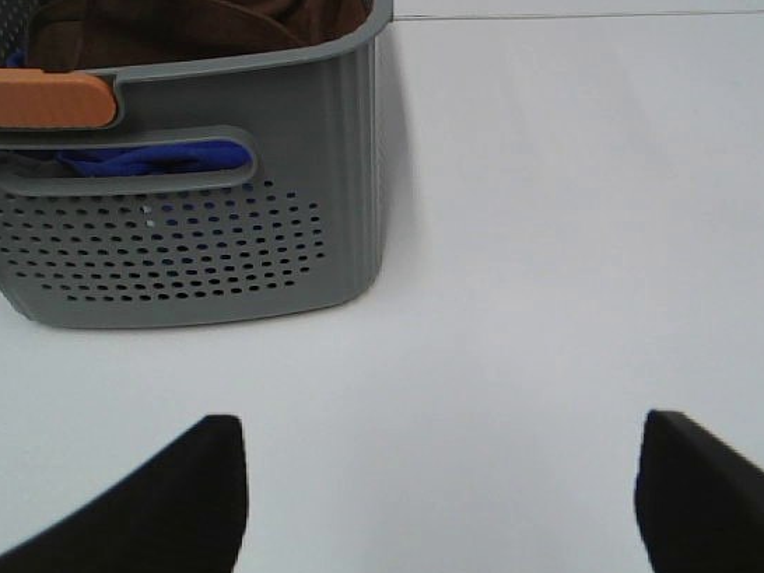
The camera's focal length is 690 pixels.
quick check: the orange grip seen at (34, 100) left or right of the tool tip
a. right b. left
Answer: b
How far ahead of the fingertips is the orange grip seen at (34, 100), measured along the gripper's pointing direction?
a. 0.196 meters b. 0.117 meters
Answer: a
